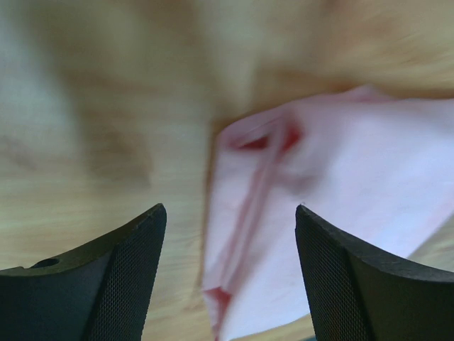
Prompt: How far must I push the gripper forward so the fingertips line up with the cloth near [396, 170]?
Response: It's 1.9 in.

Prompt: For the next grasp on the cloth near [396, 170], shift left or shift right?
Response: Right.

